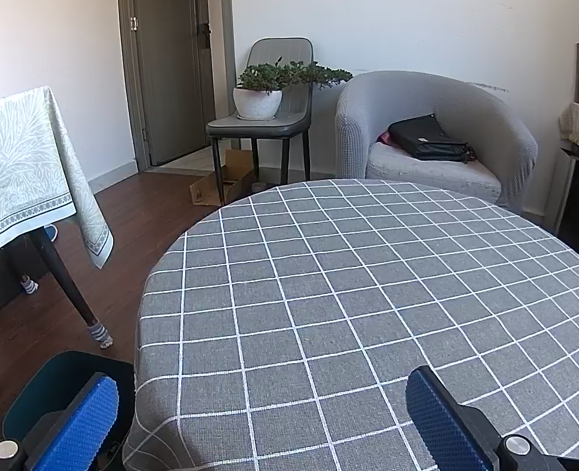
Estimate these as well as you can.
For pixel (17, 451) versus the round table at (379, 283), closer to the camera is pixel (17, 451).
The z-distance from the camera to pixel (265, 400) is 0.194 m.
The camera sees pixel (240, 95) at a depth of 1.528 m.
